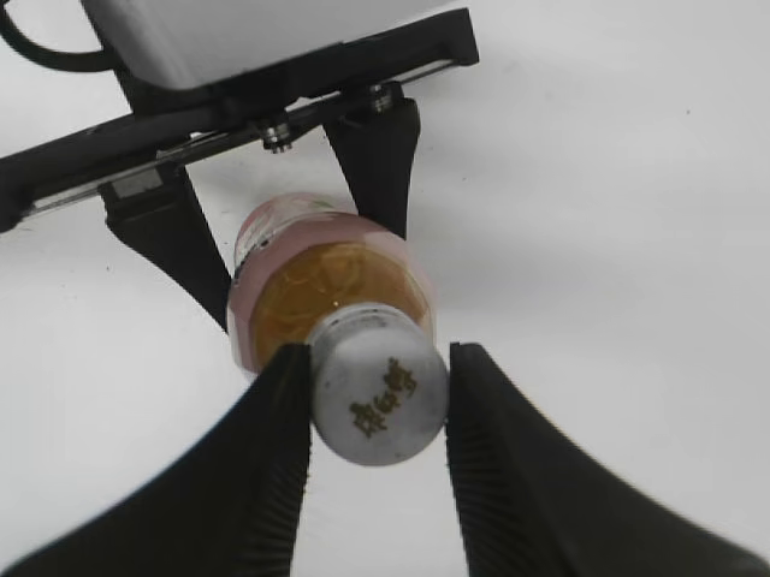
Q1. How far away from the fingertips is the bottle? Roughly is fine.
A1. Approximately 0.04 m

